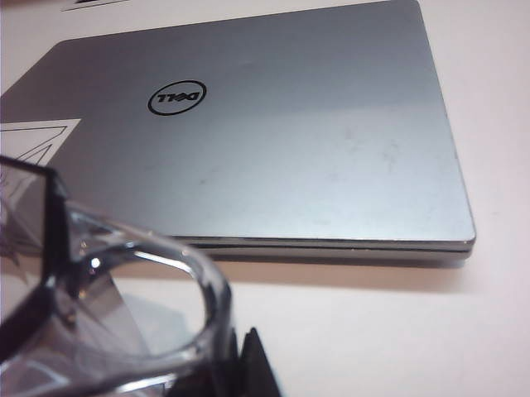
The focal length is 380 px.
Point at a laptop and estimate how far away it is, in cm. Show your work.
Pixel: (287, 134)
Opposite edges: (59, 171), (449, 126)
Size in pixels = sqrt((449 - 59)^2 + (171 - 126)^2) = 393 px
True size: about 21.4 cm
Depth = focal length * true size / size in pixels = 380 * 21.4 / 393 = 20.7 cm
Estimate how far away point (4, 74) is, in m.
0.384
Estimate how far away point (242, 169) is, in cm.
19.3
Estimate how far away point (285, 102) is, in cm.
22.6
